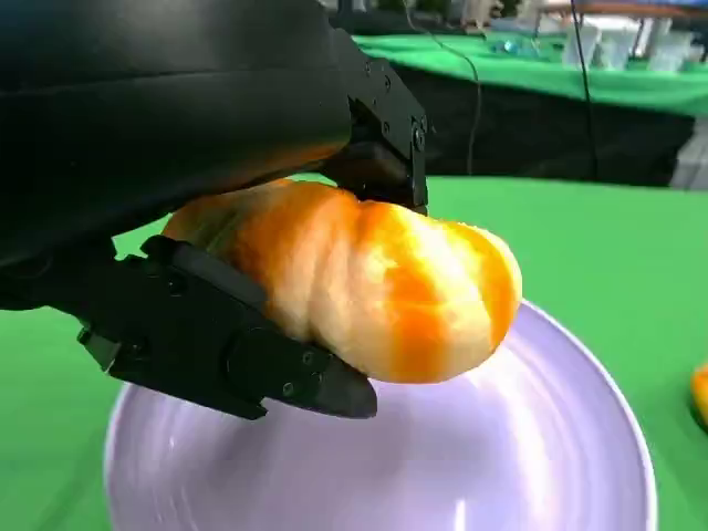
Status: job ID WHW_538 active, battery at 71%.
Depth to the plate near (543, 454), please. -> ~0.170 metres
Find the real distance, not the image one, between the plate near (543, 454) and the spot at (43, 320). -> ~0.258 metres
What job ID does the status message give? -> WHW_538
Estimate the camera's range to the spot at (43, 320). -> ~0.236 metres
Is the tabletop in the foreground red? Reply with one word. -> No
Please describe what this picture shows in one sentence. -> A black gripper holds an orange-and-cream, bread-like item above a pale lavender plate on a green table, with another green-covered table in the background.
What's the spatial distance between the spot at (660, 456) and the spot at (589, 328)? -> ~0.084 metres
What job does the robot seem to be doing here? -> It seems to be moving a piece of bread or pastry to or from a plate.
